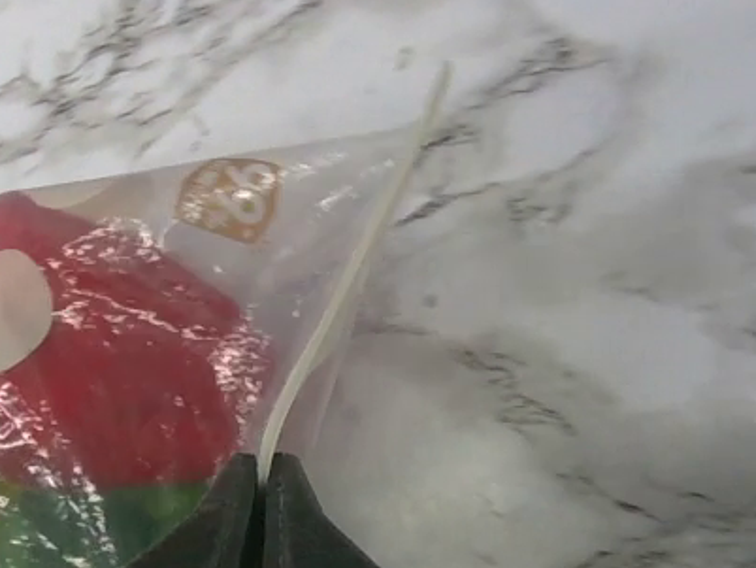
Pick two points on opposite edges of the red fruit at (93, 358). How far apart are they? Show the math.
Physical size ≈ 7.0 cm
Edge pixels: (41, 485), (144, 238)
Size in the image = √((144 − 41)² + (485 − 238)²) = 268 px
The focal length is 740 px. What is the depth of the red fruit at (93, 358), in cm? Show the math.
Depth = focal length × physical size / size in the image = 740 × 7.0 / 268 = 19.3 cm
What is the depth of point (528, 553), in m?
0.21
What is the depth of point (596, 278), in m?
0.21
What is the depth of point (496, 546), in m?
0.21
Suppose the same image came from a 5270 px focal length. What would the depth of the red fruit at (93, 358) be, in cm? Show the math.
Depth = focal length × physical size / size in the image = 5270 × 7.0 / 268 = 137.6 cm
